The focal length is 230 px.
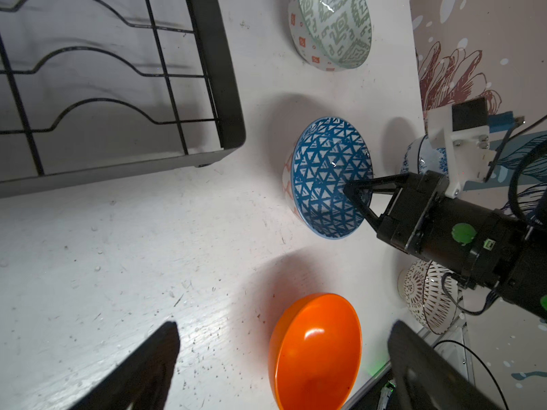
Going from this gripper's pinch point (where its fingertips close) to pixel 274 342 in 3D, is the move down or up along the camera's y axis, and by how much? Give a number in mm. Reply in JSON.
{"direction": "down", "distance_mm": 73}

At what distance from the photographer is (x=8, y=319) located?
0.523 ft

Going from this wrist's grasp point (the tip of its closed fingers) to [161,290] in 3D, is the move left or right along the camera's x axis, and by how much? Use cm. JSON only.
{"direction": "left", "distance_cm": 10.0}

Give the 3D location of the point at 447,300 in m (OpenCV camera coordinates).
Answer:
(0.295, 0.151, 0.382)

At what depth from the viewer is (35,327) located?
0.544ft

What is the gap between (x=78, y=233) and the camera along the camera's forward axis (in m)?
0.18

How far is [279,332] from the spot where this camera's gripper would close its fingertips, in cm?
13.9

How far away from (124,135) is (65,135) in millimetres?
36

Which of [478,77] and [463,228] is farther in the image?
[478,77]

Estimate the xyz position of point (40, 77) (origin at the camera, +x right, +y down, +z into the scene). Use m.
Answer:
(-0.161, -0.083, 0.164)

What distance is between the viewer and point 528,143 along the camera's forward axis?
388mm

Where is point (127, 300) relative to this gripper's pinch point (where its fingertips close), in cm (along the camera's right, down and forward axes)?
(-12.1, 2.3, 9.8)

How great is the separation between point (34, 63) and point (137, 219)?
0.12m

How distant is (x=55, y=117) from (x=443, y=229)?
307 mm

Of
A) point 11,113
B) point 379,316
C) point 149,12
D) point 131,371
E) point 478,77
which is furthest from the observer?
point 478,77

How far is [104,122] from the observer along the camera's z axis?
185 millimetres

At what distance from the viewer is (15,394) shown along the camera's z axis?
160 millimetres

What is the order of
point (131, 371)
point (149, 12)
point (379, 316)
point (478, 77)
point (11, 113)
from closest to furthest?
point (131, 371)
point (11, 113)
point (149, 12)
point (379, 316)
point (478, 77)

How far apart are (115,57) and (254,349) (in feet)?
0.93

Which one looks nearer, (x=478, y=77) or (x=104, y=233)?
(x=104, y=233)

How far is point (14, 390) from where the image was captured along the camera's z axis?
16.0 centimetres

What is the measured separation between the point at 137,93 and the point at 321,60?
0.19 metres

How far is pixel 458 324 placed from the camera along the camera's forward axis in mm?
502

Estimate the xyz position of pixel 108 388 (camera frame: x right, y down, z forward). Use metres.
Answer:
(-0.044, 0.046, 0.064)

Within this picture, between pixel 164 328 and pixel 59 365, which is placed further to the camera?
pixel 59 365

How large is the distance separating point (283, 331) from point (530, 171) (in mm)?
510

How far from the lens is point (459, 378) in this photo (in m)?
0.06
